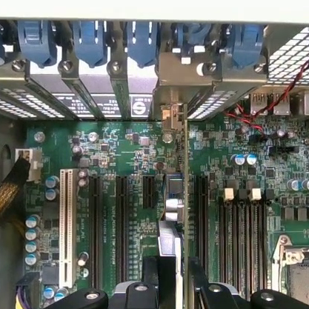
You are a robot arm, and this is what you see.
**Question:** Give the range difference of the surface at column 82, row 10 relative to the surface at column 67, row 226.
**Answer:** Approx. -13.6 centimetres

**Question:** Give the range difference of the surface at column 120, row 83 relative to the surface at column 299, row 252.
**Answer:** Approx. -10.0 centimetres

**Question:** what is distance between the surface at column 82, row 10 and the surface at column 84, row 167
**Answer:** Approx. 16.0 centimetres

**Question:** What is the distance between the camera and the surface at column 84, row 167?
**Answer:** Approx. 22.7 centimetres

